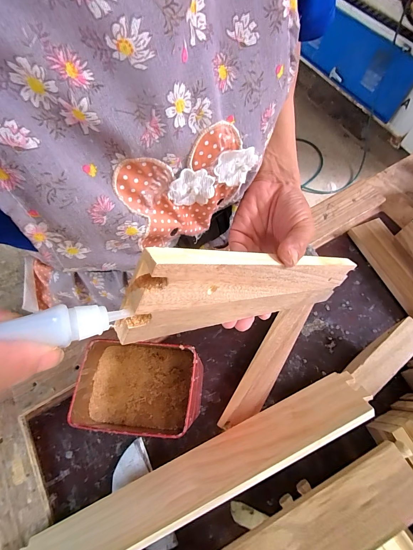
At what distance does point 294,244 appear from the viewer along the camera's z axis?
0.706 ft

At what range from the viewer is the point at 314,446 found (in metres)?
0.294

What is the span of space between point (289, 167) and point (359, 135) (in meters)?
1.667

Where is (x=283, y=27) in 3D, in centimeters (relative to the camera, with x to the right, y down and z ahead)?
(4.5, -14.5, 15.5)

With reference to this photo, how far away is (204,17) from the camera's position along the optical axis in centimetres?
13.3

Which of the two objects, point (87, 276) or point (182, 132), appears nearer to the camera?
point (182, 132)

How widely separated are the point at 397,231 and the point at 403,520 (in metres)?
0.405

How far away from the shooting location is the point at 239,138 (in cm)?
17.9

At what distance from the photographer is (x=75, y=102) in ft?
0.424

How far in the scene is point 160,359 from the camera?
0.949 ft

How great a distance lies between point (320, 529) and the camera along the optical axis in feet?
0.875

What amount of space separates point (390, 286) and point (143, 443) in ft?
1.442

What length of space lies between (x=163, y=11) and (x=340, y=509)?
419 mm

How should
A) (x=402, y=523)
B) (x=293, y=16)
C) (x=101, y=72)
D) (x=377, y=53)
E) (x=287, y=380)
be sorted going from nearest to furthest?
(x=101, y=72) → (x=293, y=16) → (x=402, y=523) → (x=287, y=380) → (x=377, y=53)

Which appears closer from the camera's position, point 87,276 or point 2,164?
point 2,164

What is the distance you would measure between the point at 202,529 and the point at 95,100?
440 millimetres

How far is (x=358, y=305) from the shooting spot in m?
0.424

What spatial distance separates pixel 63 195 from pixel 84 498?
38.7 cm

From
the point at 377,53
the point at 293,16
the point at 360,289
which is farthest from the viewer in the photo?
the point at 377,53

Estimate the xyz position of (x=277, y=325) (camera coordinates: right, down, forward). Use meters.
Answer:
(0.108, 0.077, 0.403)

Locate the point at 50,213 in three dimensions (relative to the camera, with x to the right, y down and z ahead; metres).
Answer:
(-0.089, -0.035, 0.150)

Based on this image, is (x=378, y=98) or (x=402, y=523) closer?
(x=402, y=523)

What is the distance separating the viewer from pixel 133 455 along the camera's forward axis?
34.7cm
